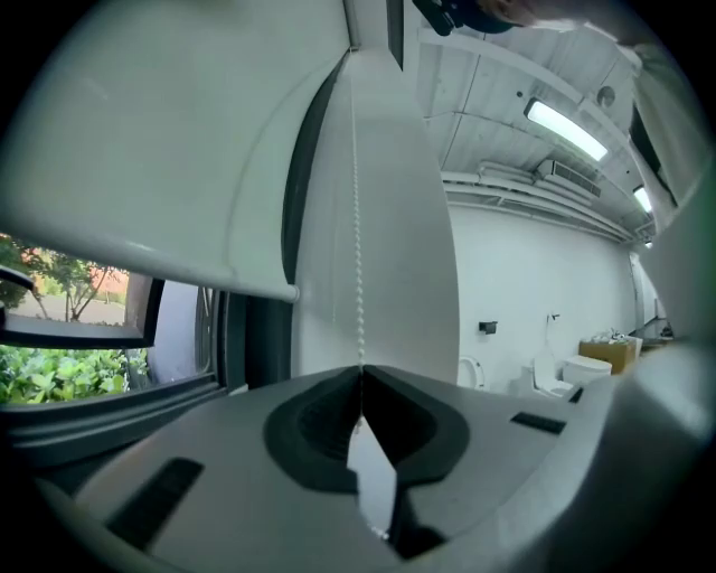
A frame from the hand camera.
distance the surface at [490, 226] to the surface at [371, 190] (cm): 234
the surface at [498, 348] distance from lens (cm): 151
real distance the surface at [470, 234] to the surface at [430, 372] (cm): 215
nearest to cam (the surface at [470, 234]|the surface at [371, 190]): surface at [371, 190]
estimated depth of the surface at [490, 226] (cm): 178
